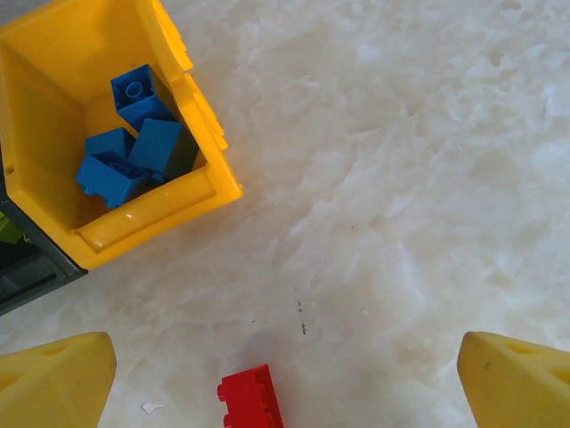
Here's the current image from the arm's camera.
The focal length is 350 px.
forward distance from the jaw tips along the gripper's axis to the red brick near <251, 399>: 5.8 cm.
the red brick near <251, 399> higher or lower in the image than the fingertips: Lower.
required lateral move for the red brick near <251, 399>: Left.
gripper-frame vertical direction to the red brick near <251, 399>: Down.
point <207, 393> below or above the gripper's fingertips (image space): Below.
